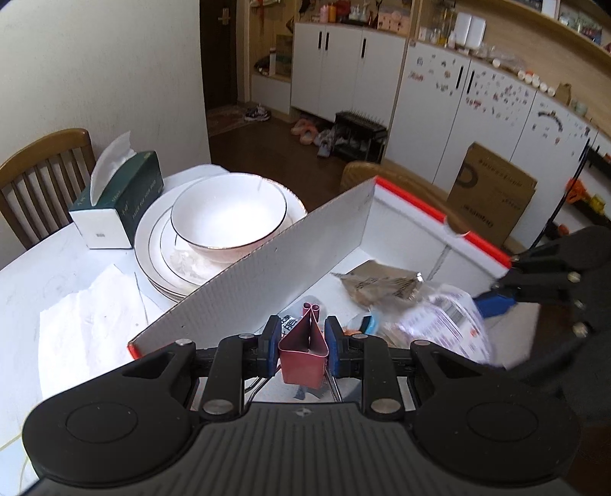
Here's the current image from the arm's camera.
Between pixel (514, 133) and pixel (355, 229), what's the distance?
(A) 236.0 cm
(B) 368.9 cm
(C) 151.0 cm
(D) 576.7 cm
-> (C)
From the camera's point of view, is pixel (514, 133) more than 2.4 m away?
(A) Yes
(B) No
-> (B)
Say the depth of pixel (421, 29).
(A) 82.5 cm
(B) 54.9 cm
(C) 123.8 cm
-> (C)
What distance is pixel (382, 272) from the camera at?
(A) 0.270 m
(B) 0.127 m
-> (A)
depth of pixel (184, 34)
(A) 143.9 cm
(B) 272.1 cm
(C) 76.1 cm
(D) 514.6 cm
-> (C)
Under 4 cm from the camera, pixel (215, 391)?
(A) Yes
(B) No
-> (B)
